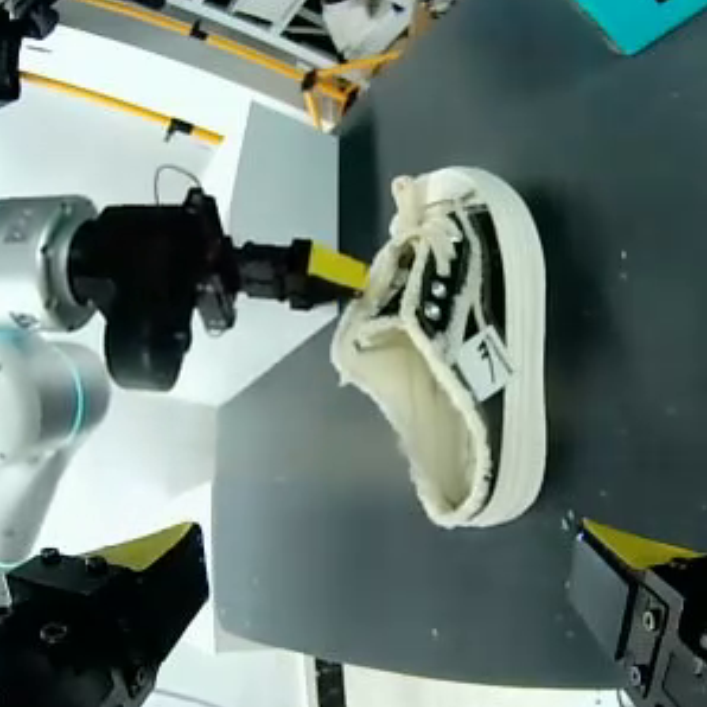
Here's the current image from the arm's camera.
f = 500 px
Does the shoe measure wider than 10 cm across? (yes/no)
yes
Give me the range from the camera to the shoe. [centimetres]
approximately 27.9 cm
